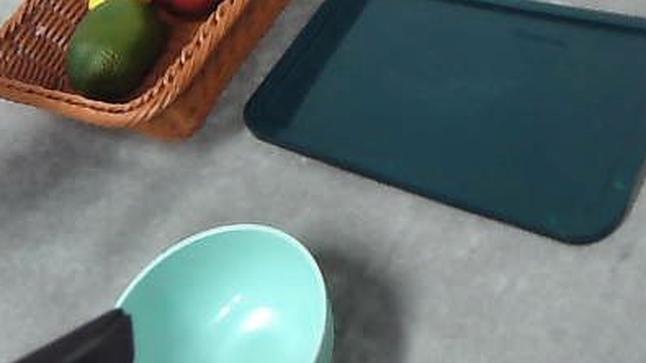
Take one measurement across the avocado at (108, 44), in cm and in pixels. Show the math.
Actual span ≈ 5.7 cm
Edge pixels: (78, 24), (147, 70)
Span in the image = √((147 - 78)² + (70 - 24)²) = 83 px
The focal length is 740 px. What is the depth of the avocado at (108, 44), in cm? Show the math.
Depth = focal length × actual span / span in the image = 740 × 5.7 / 83 = 50.8 cm
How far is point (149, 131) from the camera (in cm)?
50.0
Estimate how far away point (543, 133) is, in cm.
43.5
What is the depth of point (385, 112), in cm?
48.0
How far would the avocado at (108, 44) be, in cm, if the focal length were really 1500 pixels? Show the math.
Depth = focal length × actual span / span in the image = 1500 × 5.7 / 83 = 103.0 cm
